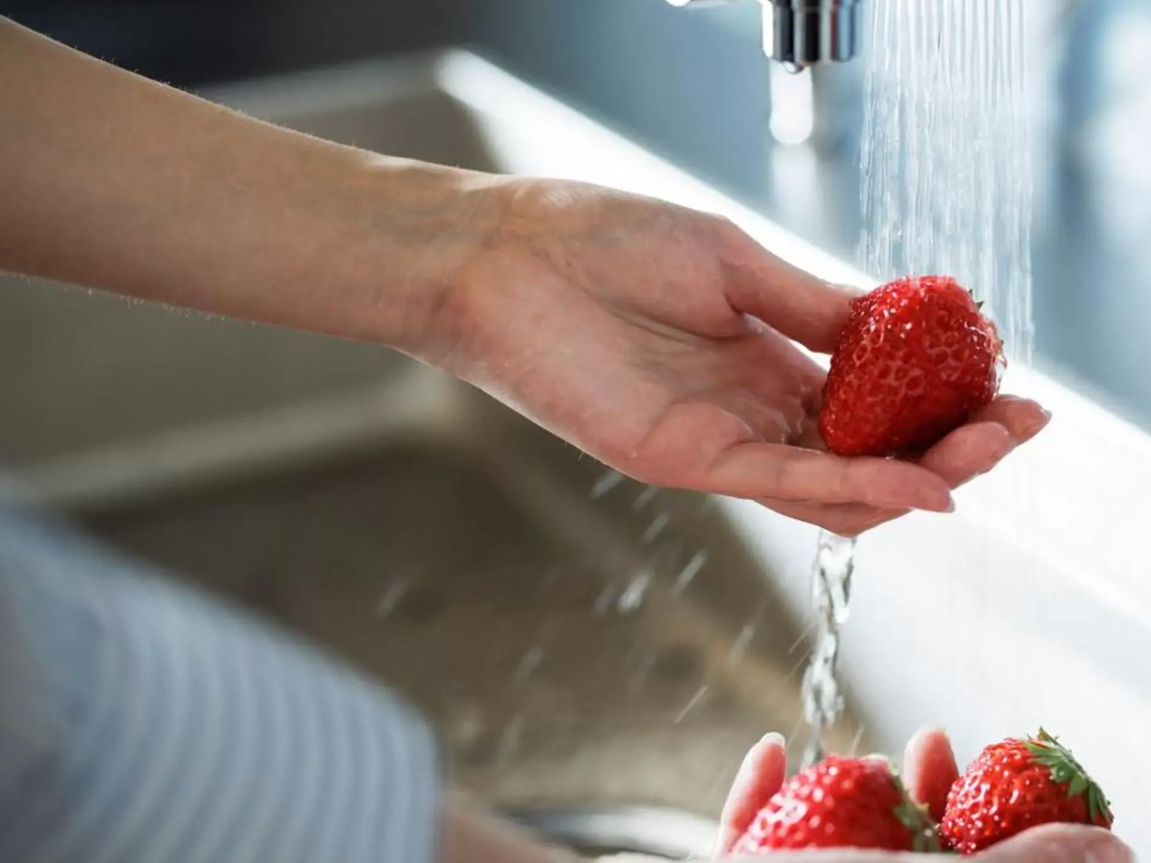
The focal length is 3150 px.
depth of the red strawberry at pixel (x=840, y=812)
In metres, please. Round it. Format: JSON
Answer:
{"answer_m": 0.67}
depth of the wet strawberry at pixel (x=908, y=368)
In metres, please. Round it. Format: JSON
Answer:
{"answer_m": 0.73}
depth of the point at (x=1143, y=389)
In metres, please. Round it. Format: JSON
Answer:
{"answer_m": 0.88}
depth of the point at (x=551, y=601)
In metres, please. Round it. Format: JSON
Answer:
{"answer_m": 0.96}
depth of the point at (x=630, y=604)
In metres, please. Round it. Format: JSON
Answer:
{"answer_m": 0.96}
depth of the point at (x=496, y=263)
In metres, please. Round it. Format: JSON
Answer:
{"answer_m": 0.76}
